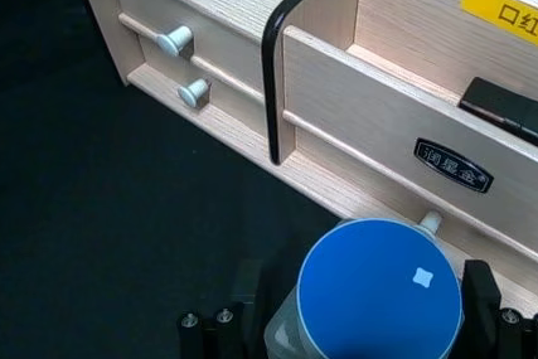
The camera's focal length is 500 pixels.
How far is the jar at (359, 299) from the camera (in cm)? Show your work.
Real size ≈ 6.2 cm
Opposite edges: (283, 302), (461, 297)
Size in pixels = √((461 − 283)² + (302 − 297)²) = 178 px
Distance = focal length × real size / size in pixels = 500 × 6.2 / 178 = 17.4 cm
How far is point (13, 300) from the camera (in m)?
0.205
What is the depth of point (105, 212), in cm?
23.3
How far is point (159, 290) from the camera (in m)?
0.210
